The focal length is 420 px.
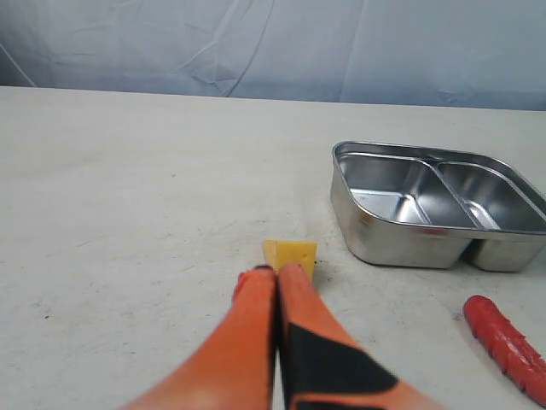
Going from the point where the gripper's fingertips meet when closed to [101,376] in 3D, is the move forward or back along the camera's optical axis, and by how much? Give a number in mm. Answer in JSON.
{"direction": "forward", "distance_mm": 157}

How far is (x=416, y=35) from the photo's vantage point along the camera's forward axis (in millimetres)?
756

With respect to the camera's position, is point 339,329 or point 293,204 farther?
point 293,204

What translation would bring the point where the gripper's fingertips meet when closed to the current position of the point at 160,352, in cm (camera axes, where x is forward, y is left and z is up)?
(17.7, 7.9, -8.5)

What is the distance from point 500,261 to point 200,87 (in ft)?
1.720

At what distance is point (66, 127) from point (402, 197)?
427 mm

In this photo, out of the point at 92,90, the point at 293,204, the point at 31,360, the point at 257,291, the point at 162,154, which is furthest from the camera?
the point at 92,90

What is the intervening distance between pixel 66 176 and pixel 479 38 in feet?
2.415

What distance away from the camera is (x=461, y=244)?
39.0cm

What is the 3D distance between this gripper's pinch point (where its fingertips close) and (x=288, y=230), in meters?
0.310

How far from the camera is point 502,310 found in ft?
1.253

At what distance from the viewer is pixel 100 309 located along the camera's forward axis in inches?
12.54

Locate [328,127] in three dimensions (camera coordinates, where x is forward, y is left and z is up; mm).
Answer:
(656, -90, 90)

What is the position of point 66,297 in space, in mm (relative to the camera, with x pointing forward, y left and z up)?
(323, 156, -85)

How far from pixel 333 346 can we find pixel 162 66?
0.678m

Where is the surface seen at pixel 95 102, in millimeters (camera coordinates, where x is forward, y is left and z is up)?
(608, 252, 120)

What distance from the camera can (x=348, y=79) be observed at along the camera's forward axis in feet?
2.557

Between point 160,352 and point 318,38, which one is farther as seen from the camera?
point 318,38

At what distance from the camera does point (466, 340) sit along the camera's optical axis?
346mm

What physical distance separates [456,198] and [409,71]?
0.432 m

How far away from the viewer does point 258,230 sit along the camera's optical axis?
42.2 cm

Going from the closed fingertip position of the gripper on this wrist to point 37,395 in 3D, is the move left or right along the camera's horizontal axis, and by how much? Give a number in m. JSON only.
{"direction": "left", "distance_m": 0.145}

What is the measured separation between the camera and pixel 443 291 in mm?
390

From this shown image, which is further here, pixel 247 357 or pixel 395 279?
pixel 395 279

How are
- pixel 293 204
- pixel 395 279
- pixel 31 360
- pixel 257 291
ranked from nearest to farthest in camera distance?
pixel 257 291
pixel 31 360
pixel 395 279
pixel 293 204

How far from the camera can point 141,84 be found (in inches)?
27.43

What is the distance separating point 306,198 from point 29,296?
0.285 m
